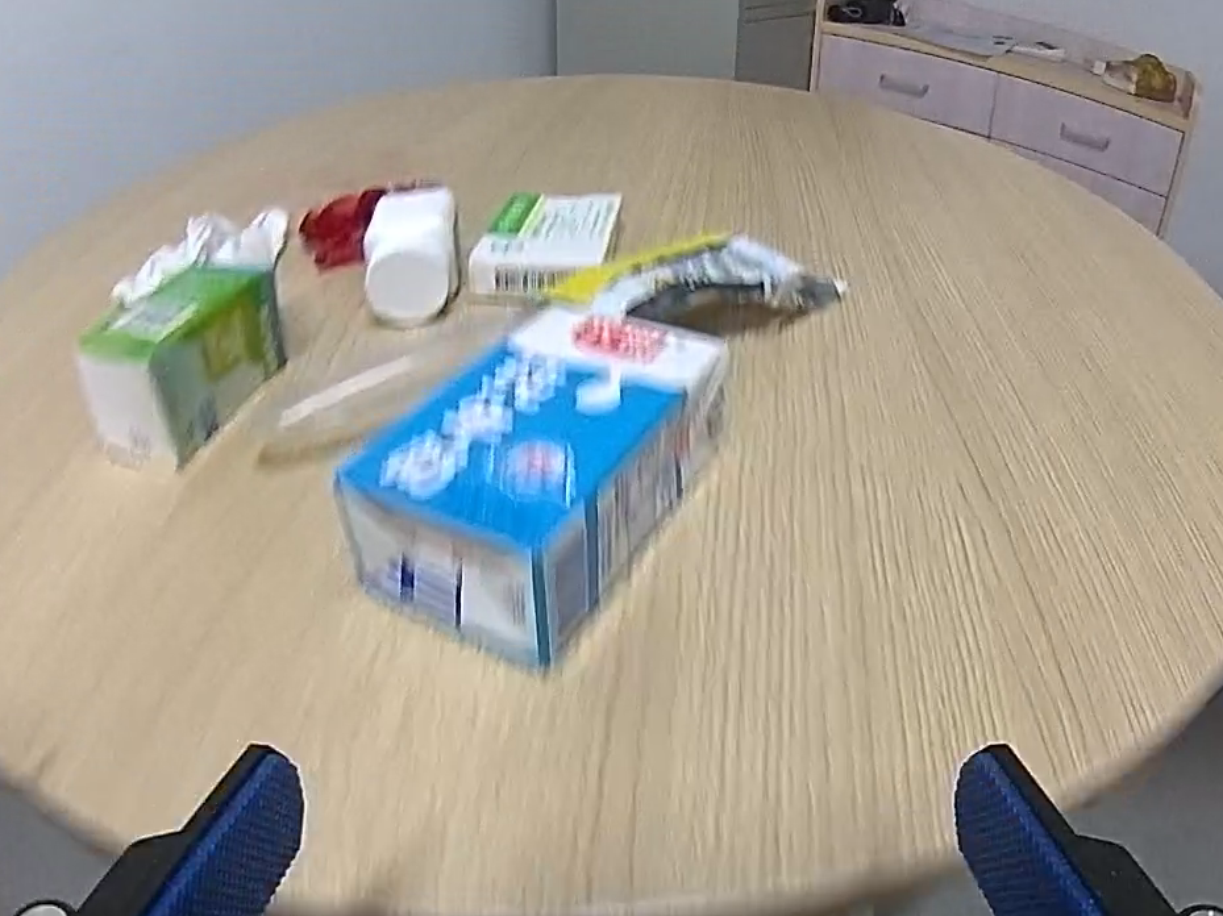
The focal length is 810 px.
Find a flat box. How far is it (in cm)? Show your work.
Pixel: (548, 236)
Edge pixels: (475, 244), (614, 244)
Span in the image = 614 - 475 = 139 px
Actual span ≈ 6.4 cm
Distance from the camera = focal length · actual span / span in the image = 810 · 6.4 / 139 = 37.3 cm
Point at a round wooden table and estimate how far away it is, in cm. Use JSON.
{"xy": [947, 492], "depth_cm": 25.9}
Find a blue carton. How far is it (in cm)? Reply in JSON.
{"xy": [537, 465], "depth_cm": 19.7}
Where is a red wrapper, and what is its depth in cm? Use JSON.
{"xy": [332, 219], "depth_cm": 39.9}
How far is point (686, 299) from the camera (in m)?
0.30
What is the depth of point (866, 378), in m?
0.31
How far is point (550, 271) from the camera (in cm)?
34.2
